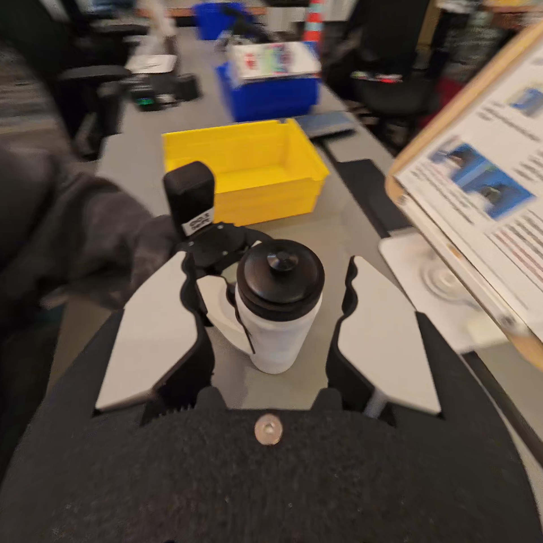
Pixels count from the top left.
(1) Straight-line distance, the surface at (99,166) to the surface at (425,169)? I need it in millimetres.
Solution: 707mm
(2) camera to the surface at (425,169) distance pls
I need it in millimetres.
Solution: 322mm
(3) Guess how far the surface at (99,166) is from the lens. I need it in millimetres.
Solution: 572mm
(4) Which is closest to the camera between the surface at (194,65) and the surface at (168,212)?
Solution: The surface at (168,212)
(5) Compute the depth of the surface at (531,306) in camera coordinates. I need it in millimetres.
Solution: 230mm
